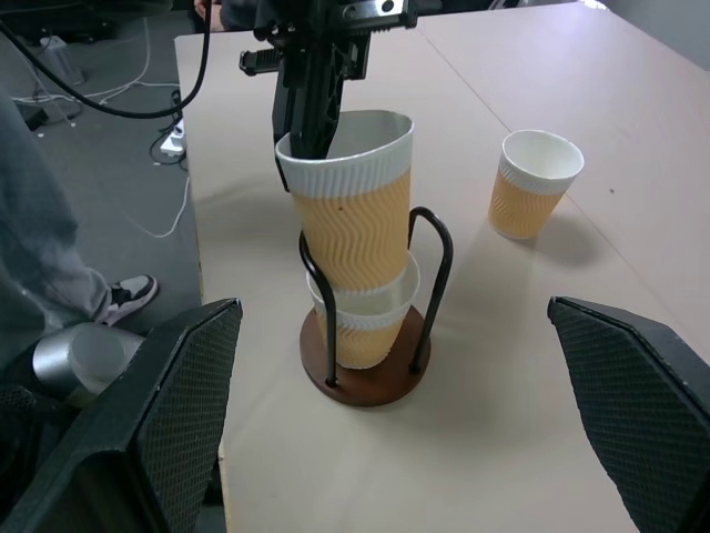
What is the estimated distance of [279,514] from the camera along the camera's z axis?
0.899 ft

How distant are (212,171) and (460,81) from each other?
1.246 ft

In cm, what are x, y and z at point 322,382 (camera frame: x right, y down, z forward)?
(-2.0, 8.5, 32.2)

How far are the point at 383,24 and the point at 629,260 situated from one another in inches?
13.67

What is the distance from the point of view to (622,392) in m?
0.076

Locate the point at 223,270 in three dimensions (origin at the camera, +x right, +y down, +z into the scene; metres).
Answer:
(-0.114, 0.004, 0.397)

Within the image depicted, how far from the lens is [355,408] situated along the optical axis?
31.8 centimetres

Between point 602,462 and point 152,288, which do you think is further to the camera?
point 152,288

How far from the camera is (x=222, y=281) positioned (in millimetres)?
390

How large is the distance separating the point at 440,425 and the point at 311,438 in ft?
0.304

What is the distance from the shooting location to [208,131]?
0.529 m

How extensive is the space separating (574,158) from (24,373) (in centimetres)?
56.3

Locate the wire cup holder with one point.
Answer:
[377, 382]

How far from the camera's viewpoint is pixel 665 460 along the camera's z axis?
6.6 centimetres

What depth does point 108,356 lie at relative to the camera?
42.7 cm

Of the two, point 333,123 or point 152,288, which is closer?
point 333,123

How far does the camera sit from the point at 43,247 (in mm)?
850

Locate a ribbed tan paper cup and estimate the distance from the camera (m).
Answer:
(355, 222), 0.217 m

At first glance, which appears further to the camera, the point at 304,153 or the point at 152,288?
the point at 152,288
